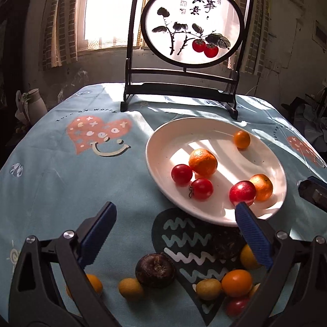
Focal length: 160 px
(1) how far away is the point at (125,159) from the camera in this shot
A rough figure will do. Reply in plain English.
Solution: I'd say 27cm.
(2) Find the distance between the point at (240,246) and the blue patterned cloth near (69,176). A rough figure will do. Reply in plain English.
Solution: The distance is about 27cm.
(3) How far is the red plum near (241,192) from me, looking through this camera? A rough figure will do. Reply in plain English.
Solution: Around 19cm.
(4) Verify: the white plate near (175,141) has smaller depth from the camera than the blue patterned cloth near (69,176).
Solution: No.
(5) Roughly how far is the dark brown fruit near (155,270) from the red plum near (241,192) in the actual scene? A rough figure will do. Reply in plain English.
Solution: Estimated: 14cm.
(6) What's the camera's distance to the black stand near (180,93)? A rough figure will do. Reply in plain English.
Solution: 46cm from the camera.
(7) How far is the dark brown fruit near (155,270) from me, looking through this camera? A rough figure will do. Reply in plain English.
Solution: Around 13cm.
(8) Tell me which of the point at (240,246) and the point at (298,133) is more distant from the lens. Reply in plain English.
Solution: the point at (298,133)
